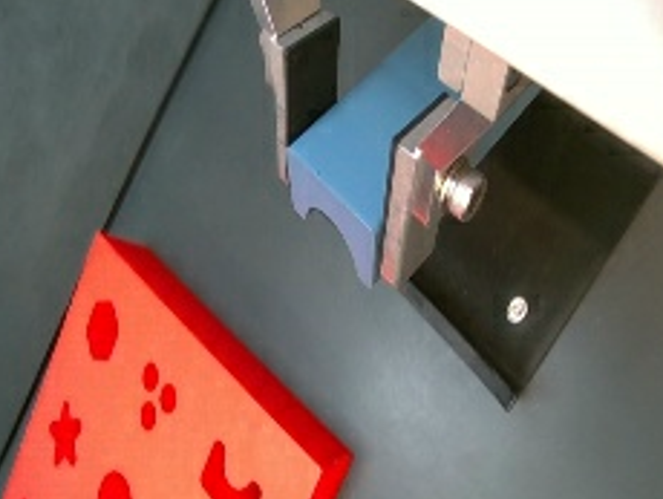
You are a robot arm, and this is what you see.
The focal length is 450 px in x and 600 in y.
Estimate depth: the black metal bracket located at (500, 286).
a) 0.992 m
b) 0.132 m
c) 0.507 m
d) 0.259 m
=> d)
